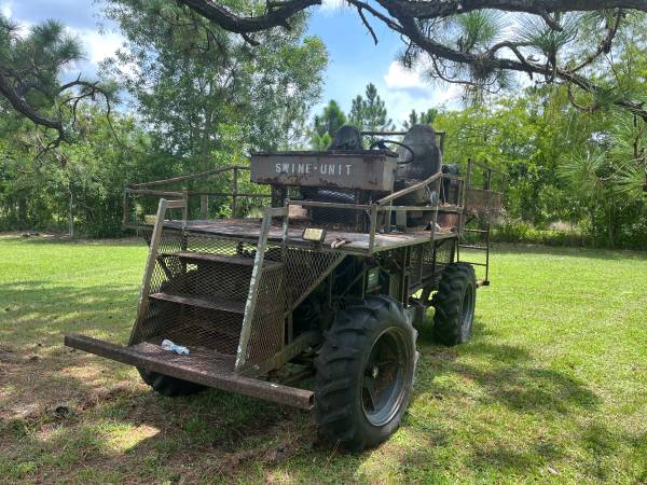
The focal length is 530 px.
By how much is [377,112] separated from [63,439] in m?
55.3

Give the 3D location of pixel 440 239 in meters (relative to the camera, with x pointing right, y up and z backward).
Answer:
(1.23, 0.03, -5.59)

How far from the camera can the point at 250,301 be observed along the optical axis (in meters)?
3.10

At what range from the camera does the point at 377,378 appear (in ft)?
12.6

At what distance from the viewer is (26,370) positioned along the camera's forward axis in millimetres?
4781

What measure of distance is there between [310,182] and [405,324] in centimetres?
160

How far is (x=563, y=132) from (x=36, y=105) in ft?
22.1

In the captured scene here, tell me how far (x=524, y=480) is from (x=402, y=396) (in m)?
0.95

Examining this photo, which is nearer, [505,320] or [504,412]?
[504,412]

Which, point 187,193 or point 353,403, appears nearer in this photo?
point 353,403

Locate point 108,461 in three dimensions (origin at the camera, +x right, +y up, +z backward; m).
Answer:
(-1.30, -1.33, -3.20)

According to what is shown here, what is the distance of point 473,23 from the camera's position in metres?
4.89

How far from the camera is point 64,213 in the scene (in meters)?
23.6

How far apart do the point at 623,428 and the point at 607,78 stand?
8.63 feet

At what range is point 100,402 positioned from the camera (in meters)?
4.09

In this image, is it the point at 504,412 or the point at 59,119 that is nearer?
the point at 504,412

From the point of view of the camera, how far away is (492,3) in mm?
4297

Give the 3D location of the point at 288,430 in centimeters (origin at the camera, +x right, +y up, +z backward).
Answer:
(-24, -128, -362)

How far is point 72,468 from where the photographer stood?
312 cm

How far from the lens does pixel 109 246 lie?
60.0ft

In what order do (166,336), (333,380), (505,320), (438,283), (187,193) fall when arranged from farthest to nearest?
(505,320)
(438,283)
(187,193)
(166,336)
(333,380)

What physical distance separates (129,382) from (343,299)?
2.05 metres

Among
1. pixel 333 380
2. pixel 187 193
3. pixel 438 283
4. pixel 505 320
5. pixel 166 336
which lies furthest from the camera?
pixel 505 320
